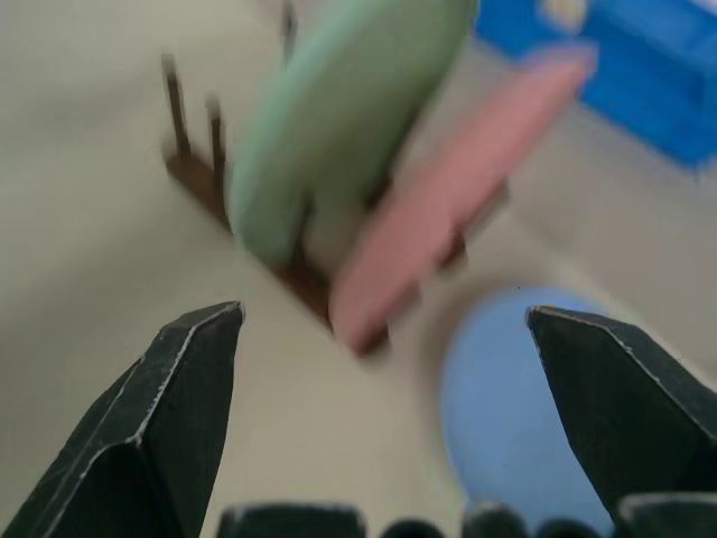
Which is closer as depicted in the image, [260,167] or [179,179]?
[260,167]

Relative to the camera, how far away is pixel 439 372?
0.307m

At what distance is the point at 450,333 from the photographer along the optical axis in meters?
0.318

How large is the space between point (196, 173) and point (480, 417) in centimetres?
25.0

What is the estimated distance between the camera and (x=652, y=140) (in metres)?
0.471

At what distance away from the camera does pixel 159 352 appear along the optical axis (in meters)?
0.071

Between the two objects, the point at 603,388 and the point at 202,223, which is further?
the point at 202,223

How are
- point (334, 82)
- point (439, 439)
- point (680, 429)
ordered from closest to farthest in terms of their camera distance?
point (680, 429)
point (334, 82)
point (439, 439)

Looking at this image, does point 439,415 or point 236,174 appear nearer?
point 236,174

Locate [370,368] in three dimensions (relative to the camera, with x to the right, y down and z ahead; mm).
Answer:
(12, 65, 296)

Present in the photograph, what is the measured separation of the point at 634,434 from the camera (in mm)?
69

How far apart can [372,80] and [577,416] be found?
0.471ft

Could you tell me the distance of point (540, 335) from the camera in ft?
0.327

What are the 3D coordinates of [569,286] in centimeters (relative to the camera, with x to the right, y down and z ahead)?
(17.7, 1.3, 35.8)

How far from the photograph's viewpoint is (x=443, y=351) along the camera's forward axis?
31.2 cm

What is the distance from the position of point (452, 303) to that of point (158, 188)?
226 millimetres

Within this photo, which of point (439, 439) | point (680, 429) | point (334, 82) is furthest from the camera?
point (439, 439)

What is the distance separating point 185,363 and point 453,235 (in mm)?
102

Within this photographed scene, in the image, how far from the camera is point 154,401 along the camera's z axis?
0.062 m

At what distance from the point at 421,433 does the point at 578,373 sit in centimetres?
22.2

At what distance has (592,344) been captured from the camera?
0.080 m

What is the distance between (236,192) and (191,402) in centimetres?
12.5

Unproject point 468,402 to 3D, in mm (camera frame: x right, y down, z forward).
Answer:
(76, 86, 286)
